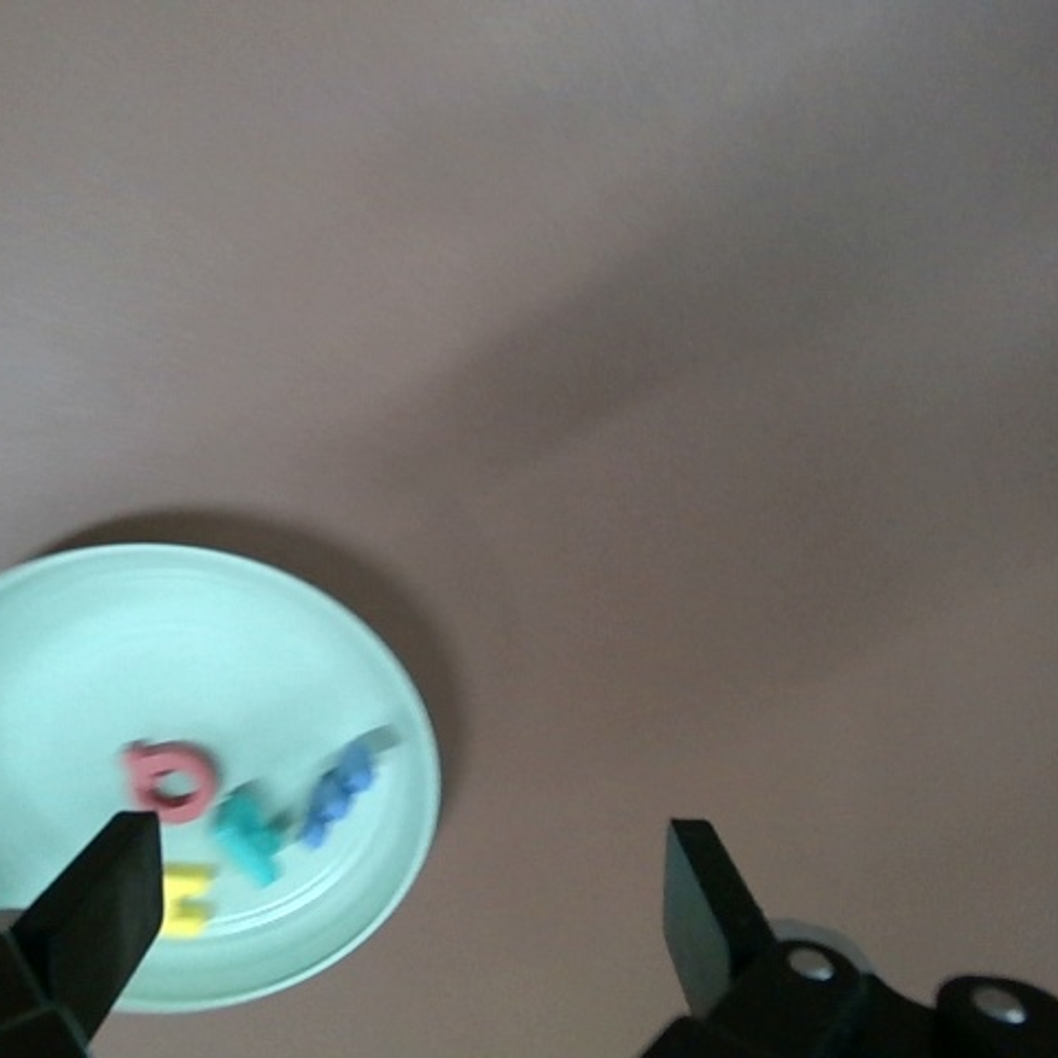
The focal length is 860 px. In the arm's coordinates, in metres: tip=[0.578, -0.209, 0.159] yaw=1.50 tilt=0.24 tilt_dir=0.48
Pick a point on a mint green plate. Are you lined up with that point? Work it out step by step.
Mint green plate: at (23, 662)
Spot straight below the gripper: (384, 577)
Offset right in the image ≈ -0.134 m
Offset up in the image ≈ -0.024 m
Image right, in the arm's axes = (cos(yaw), sin(yaw)) = (cos(1.50), sin(1.50)) = (0.071, 0.997)
Image up, in the arm's axes = (-sin(yaw), cos(yaw)) = (-0.997, 0.071)
Move = offset right * image right + offset up * image up = -0.134 * (0.071, 0.997) + (-0.024) * (-0.997, 0.071) = (0.014, -0.135) m
Goal = tip + move = (0.578, -0.209) + (0.014, -0.135) = (0.592, -0.344) m
Distance to move = sqrt(0.014^2 + (-0.135)^2) = 0.136 m
Lined up (within 0.02 m)? 0.136 >= 0.02, so no
